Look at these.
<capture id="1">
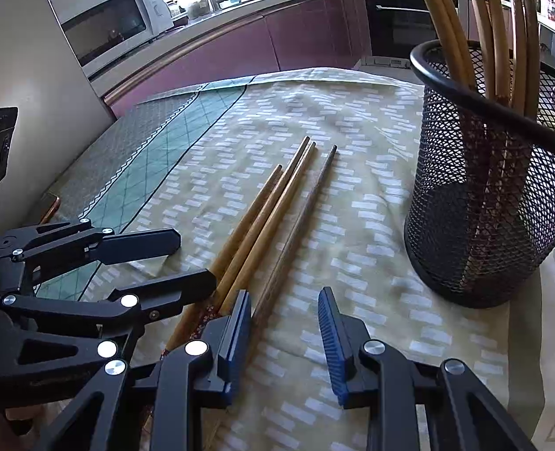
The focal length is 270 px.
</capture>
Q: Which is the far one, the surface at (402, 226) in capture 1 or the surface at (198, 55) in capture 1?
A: The surface at (198, 55) in capture 1
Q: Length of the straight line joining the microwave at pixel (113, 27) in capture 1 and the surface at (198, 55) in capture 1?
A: 0.319 m
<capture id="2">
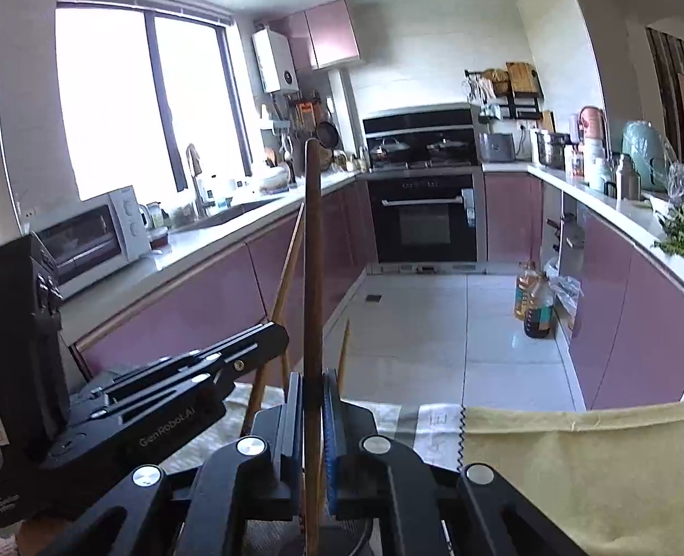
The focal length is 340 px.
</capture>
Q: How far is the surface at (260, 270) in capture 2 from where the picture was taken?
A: 1.276 m
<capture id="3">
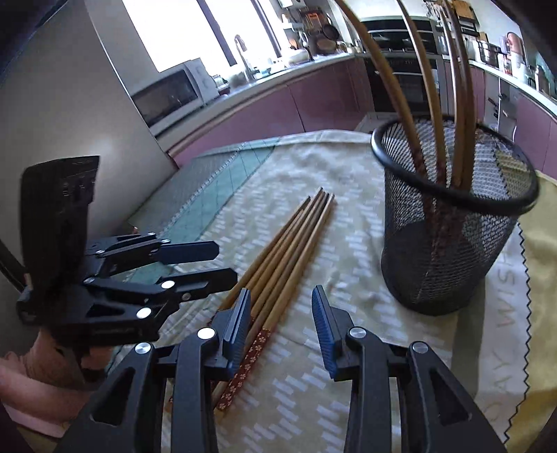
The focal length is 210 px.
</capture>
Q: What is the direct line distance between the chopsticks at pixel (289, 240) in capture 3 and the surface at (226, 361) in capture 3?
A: 0.136 m
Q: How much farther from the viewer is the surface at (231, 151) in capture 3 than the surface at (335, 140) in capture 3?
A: 0.130 m
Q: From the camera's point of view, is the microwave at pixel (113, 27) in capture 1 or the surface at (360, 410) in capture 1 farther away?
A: The microwave at pixel (113, 27) in capture 1
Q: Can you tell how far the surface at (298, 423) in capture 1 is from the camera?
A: 0.095 m
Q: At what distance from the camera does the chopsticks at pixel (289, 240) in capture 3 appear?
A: 0.190 m
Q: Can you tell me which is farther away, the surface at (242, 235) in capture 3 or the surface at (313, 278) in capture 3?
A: The surface at (242, 235) in capture 3
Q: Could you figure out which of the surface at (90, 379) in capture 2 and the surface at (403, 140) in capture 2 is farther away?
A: The surface at (403, 140) in capture 2
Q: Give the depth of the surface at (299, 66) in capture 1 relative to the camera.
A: 1.170 m
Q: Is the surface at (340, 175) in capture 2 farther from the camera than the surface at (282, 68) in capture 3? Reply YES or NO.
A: YES
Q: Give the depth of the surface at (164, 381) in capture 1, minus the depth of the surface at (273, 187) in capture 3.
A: -0.202 m
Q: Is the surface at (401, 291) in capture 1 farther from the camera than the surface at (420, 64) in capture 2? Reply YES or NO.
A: NO
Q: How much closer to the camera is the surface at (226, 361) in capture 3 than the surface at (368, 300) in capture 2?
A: 2.218 m
